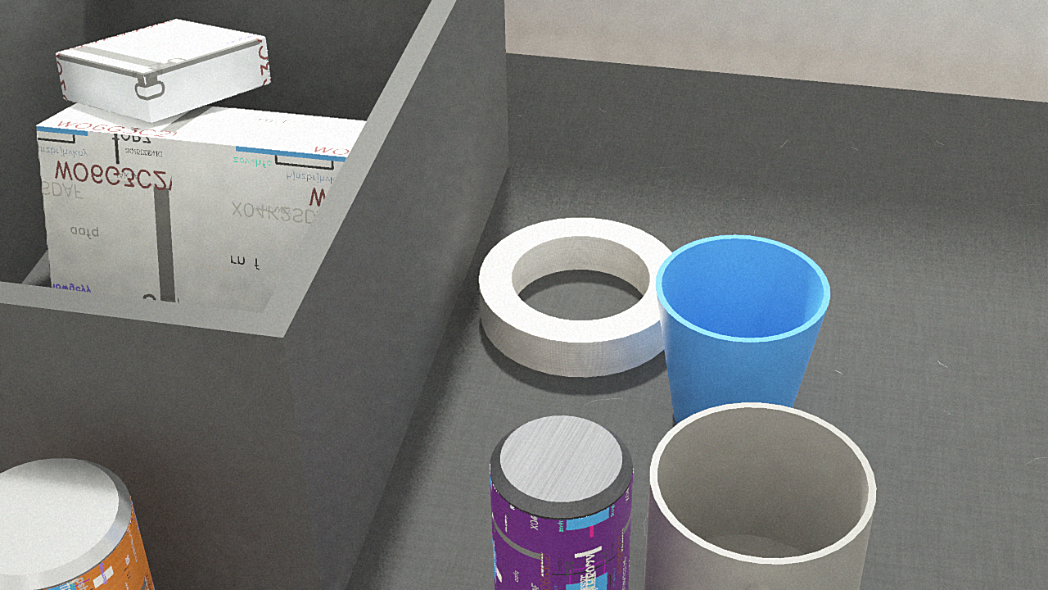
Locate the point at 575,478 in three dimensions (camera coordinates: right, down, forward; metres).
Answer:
(0.019, 0.066, 0.537)

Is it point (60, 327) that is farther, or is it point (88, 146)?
point (88, 146)

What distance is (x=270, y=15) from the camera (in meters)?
0.895

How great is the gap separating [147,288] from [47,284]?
0.082 metres

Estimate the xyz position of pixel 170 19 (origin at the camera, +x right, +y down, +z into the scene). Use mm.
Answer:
(-217, -170, 912)

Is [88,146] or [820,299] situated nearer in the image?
[820,299]

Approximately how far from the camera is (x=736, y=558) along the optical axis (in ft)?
1.873

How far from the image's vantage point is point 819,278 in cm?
71.1

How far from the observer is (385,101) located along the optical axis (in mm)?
676

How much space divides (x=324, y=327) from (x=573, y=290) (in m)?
0.268

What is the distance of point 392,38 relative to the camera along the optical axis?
888 millimetres

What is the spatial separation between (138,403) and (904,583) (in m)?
0.345

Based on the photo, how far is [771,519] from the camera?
2.222 ft

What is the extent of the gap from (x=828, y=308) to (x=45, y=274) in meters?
0.447

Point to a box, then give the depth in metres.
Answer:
[184, 200], 0.776 metres

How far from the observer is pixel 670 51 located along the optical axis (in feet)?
3.614

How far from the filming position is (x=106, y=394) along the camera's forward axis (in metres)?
0.584

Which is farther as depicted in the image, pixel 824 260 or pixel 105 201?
pixel 824 260
